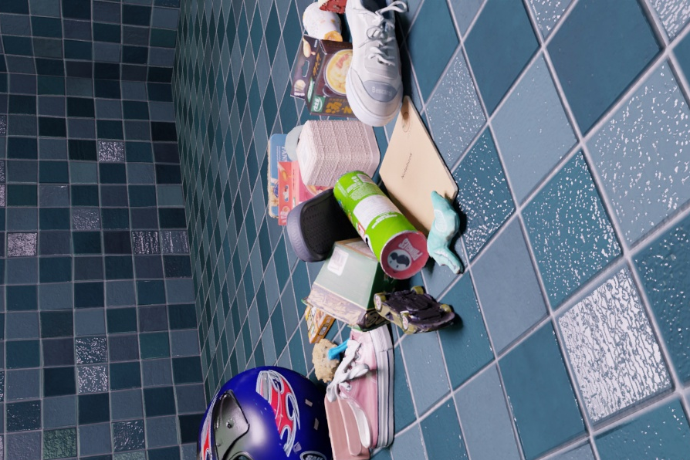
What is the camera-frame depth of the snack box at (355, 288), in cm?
105.5
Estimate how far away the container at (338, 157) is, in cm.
115.7
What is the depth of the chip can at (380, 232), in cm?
103.6
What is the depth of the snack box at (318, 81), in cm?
111.1
